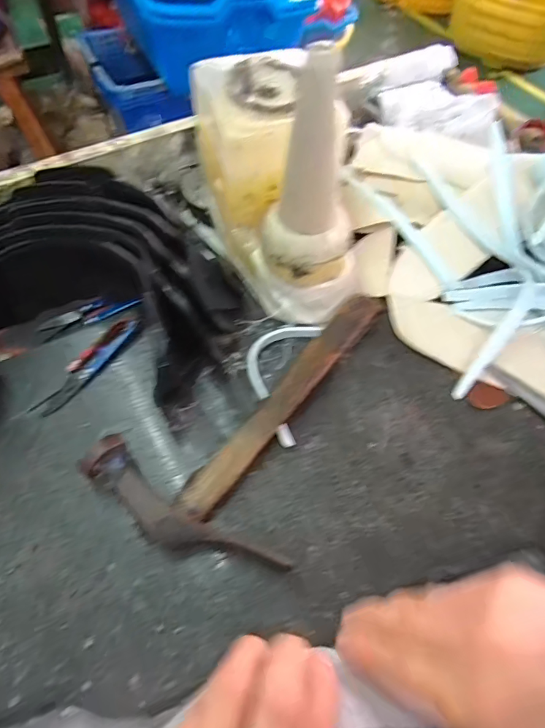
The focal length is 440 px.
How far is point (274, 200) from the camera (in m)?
0.294
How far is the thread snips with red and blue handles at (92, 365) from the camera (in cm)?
35.0
